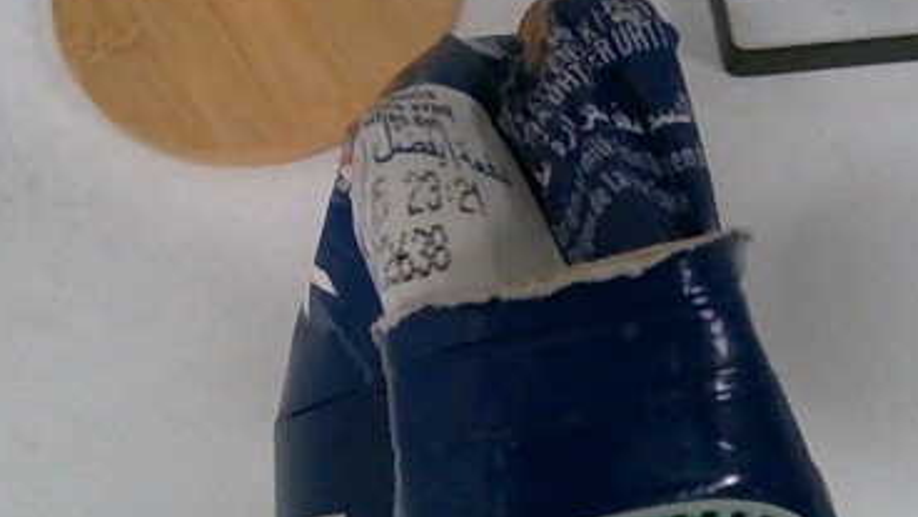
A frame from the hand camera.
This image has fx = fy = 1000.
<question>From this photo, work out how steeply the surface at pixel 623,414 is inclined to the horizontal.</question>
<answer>6°</answer>
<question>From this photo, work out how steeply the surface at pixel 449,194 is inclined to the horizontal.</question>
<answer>24°</answer>
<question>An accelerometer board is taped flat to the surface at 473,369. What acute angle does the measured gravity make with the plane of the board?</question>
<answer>61°</answer>
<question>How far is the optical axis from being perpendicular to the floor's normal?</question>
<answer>69°</answer>
